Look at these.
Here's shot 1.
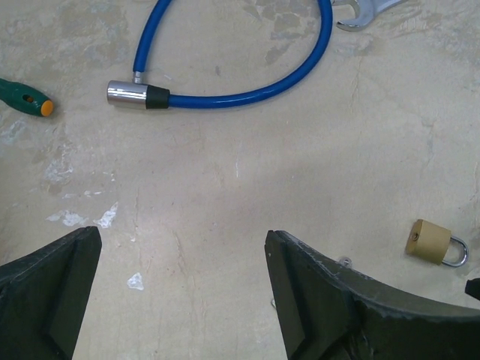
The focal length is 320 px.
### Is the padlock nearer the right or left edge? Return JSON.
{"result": "right"}

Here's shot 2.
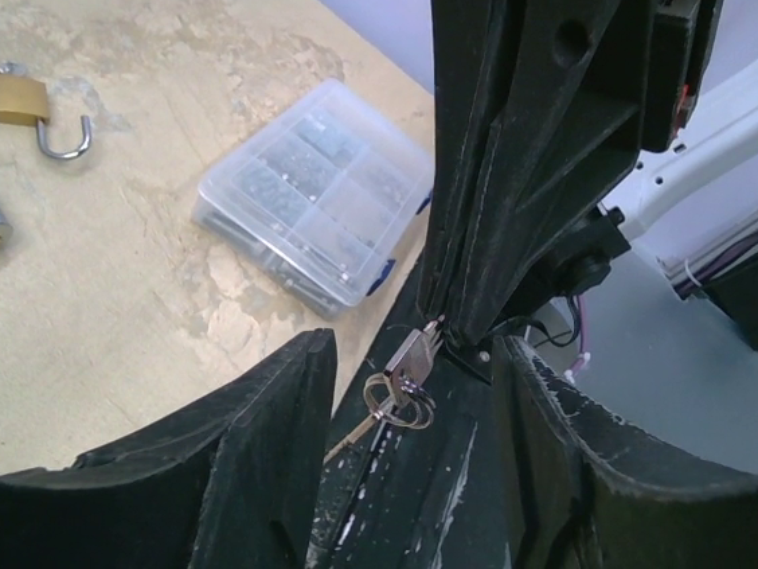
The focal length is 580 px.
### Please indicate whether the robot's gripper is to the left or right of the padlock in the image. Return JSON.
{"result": "right"}

